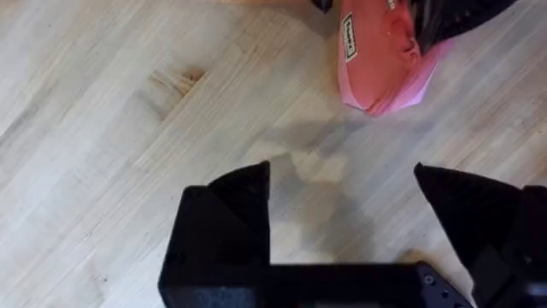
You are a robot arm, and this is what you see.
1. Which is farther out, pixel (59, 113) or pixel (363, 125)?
pixel (59, 113)
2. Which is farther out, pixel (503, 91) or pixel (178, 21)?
pixel (178, 21)
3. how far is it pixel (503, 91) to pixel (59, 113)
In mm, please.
469
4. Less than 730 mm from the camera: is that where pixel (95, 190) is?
Yes.
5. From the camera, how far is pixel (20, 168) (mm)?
368
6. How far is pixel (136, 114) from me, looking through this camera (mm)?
346
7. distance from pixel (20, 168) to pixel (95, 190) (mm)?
100
